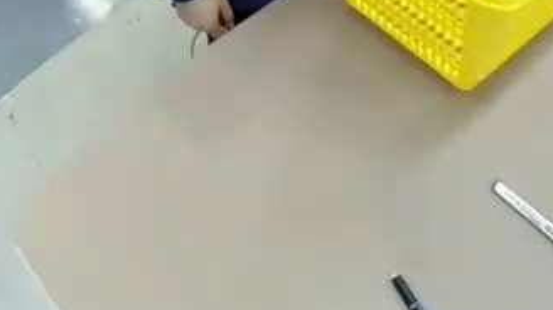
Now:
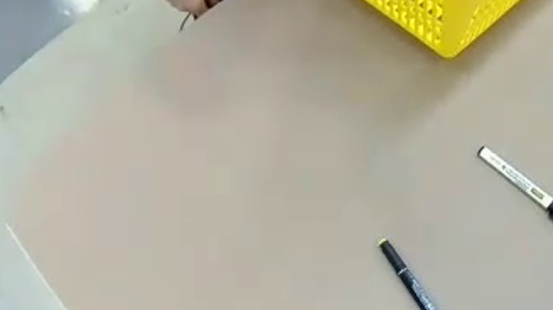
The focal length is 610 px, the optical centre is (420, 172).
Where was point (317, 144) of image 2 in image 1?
[332, 173]
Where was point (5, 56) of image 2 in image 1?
[17, 62]
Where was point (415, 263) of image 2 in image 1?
[425, 298]
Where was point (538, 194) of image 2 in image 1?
[552, 231]
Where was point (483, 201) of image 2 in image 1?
[496, 236]
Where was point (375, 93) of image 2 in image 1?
[391, 123]
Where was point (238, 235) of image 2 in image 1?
[251, 263]
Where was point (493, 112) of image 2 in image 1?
[508, 145]
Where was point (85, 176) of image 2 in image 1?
[97, 198]
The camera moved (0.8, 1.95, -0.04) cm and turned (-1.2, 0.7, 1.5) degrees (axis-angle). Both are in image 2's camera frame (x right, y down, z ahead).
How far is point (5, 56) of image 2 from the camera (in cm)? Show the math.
In image 1: (17, 62)
Lens distortion: too large to triangulate
Estimated depth ≈ 166.5 cm
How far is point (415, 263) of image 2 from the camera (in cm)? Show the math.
In image 1: (425, 298)
Lens distortion: small
Without the rotation = (425, 298) rotated by (1.2, -0.7, -1.5) degrees = (421, 285)
Shift in y = 285 - 263 = 22 px
Pixels from centre = 285 - 172 = 113 px
Depth = (focal length · move down - pixels from centre · move ahead) / shift = (610 · 1.95 - 113 · (-0.04)) / 22 = (1189.5 - (-4.52)) / 22 = 1194.02 / 22 = 54.3 cm
